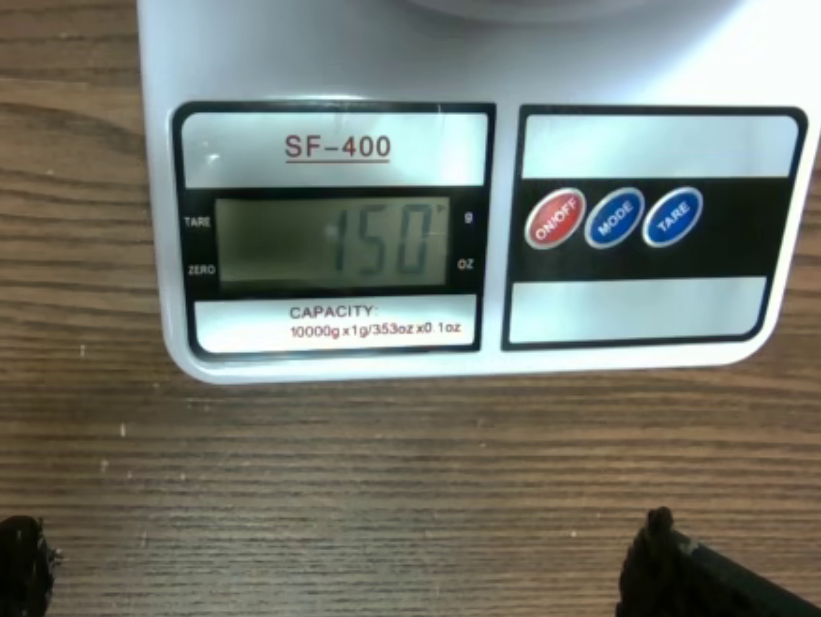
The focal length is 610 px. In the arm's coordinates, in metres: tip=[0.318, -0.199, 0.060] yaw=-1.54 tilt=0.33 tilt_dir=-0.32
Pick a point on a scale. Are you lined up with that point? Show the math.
Scale: at (645, 319)
Where the gripper would land: (314, 428)
Gap right in the image: about 0.079 m
Gap up in the image: about 0.031 m
Image right, in the arm's axes = (cos(yaw), sin(yaw)) = (cos(-1.54), sin(-1.54)) = (0.031, -1.000)
Image up, in the arm's axes = (-sin(yaw), cos(yaw)) = (1.000, 0.031)
Move = gap right * image right + gap up * image up = 0.079 * (0.031, -1.000) + 0.031 * (1.000, 0.031) = (0.033, -0.078) m
Goal = tip + move = (0.318, -0.199) + (0.033, -0.078) = (0.351, -0.277) m
Length of the move = sqrt(0.033^2 + (-0.078)^2) = 0.085 m
Lined up (within 0.02 m)? 0.085 >= 0.02, so no
